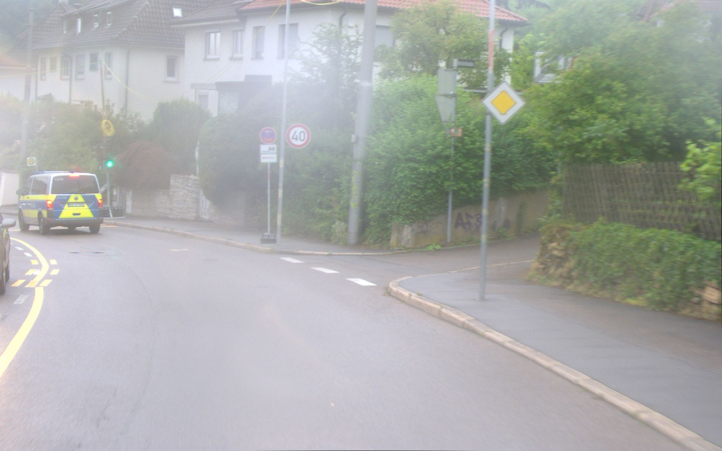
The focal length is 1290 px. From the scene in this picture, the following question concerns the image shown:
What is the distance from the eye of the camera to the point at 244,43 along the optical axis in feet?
186

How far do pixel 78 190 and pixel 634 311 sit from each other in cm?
2704

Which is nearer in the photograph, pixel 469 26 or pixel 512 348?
pixel 512 348

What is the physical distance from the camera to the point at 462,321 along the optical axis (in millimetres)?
15169

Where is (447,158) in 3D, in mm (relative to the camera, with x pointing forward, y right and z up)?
(29379, 2018, 1408)

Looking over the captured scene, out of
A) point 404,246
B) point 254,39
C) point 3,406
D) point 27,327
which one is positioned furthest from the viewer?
point 254,39

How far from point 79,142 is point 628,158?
4379cm

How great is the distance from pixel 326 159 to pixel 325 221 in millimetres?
1869

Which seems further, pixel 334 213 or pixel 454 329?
pixel 334 213

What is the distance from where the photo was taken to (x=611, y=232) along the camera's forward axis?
18.2 m

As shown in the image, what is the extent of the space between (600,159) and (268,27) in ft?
118

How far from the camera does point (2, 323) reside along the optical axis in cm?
1487

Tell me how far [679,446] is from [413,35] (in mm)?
38511

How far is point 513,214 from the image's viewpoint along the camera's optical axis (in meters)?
30.3

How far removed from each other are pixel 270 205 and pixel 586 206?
21.4 meters

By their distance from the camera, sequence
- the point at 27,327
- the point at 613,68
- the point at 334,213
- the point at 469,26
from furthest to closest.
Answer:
the point at 469,26 → the point at 334,213 → the point at 613,68 → the point at 27,327

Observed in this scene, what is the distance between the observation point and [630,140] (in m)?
18.5

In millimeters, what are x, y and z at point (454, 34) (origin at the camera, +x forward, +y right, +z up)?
(43883, 3261, 6306)

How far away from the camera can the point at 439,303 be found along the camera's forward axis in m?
16.5

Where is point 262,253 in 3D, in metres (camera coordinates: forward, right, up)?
(29.57, -2.21, -0.73)

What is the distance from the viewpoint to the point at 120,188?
50.0m

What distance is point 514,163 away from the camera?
97.9 feet
